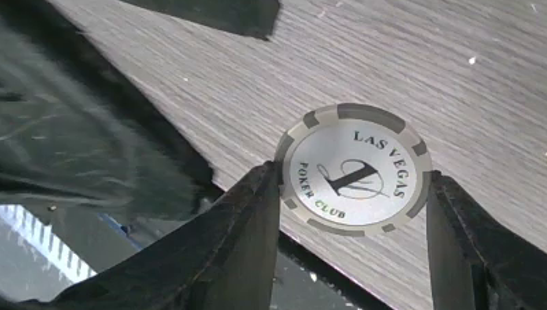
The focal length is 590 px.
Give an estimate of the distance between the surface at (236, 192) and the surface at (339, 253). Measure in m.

0.191 meters.

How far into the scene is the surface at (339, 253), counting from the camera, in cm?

30.4 centimeters.

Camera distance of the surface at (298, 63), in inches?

11.6 inches.

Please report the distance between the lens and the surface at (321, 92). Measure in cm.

29.0 centimeters.

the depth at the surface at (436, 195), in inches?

4.6 inches.

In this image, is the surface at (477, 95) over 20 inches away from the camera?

No.

